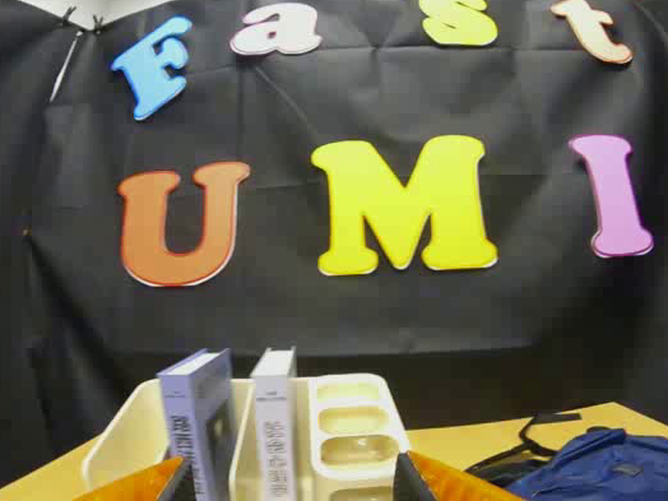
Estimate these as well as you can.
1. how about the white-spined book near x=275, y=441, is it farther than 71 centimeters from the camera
no
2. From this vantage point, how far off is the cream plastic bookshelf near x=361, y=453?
Its depth is about 37.4 centimeters.
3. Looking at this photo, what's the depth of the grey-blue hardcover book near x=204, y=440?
Roughly 34.3 centimeters.
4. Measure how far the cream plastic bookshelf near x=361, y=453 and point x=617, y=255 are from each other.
68.3 centimeters
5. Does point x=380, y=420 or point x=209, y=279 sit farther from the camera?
Point x=209, y=279, it's more distant.
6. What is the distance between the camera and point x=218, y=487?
It's 35.4 centimeters away.
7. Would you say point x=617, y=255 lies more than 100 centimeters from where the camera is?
no
